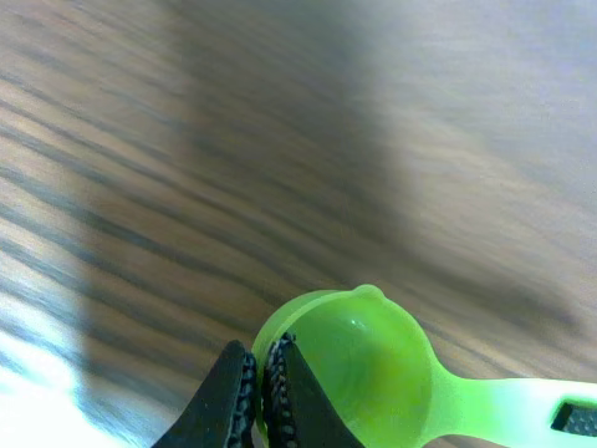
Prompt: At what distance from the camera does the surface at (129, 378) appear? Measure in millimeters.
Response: 120 mm.

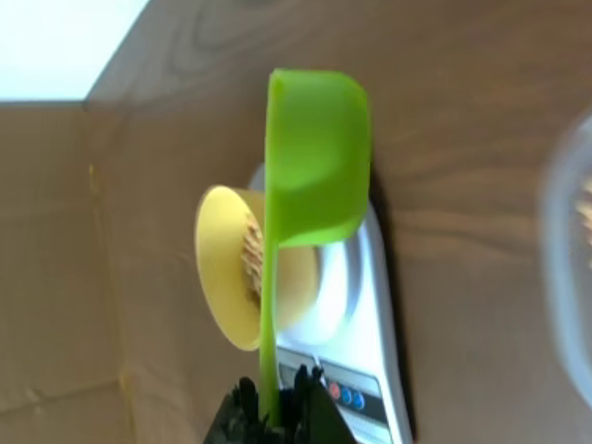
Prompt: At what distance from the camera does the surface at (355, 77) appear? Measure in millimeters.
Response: 357 mm.

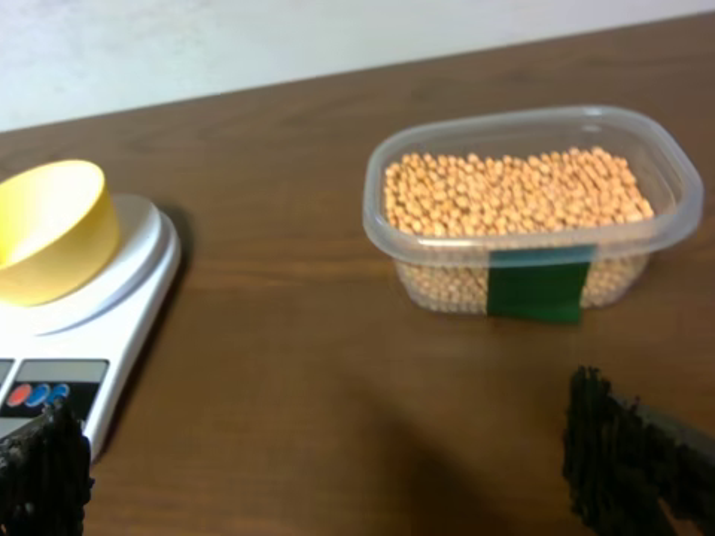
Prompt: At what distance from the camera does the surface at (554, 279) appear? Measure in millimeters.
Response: 246 mm.

